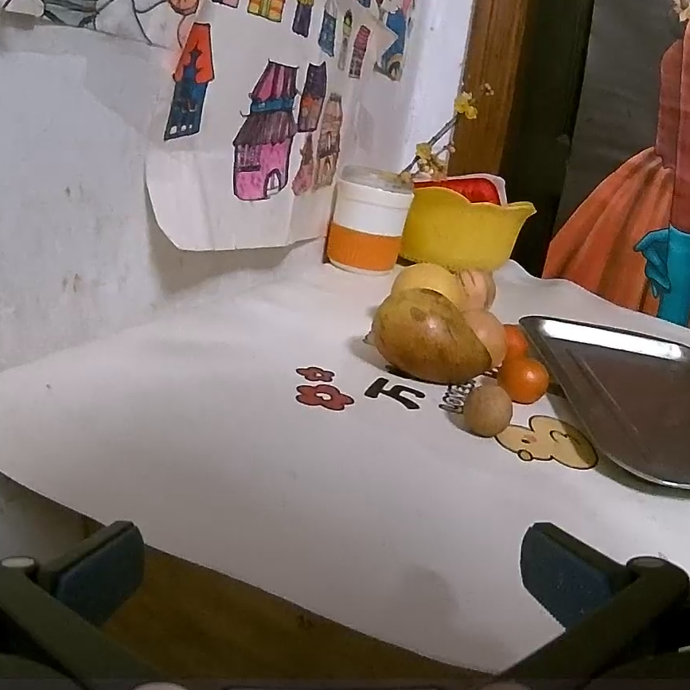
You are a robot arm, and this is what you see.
Distance of the small brown kiwi-like fruit @ (x=488, y=408) from the lens?
[A] 11.7 inches [B] 6.7 inches
-> A
Grasp planning: width of the small brown kiwi-like fruit @ (x=488, y=408), in inches?
-> 1.0 inches
